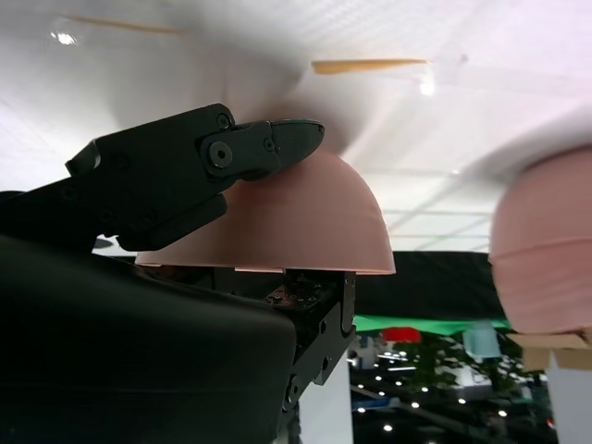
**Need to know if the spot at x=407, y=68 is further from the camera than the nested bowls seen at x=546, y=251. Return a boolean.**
false

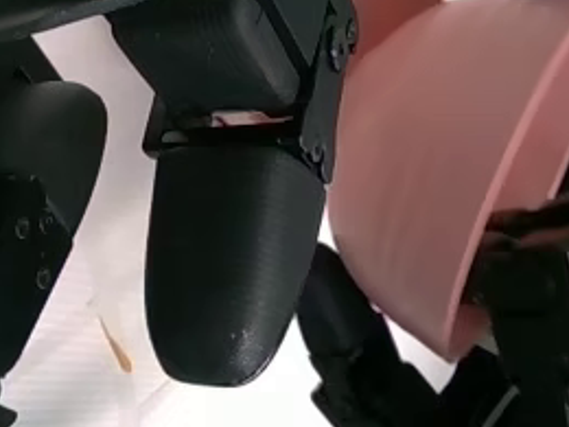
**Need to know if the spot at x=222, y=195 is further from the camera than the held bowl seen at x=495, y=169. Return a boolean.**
false

